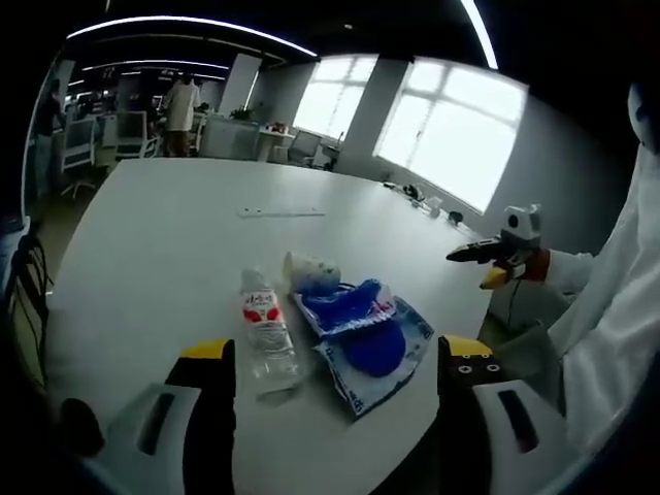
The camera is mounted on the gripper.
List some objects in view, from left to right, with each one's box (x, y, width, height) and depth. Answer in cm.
1. office chair: [199, 116, 61, 44]; 133.5 cm
2. clear plastic bottle: [241, 269, 59, 124]; 19.6 cm
3. office chair: [273, 130, 49, 38]; 301.0 cm
4. white paper cup: [284, 252, 57, 42]; 31.2 cm
5. blue plastic package: [293, 279, 102, 59]; 31.5 cm
6. blue plastic package: [315, 297, 119, 121]; 22.4 cm

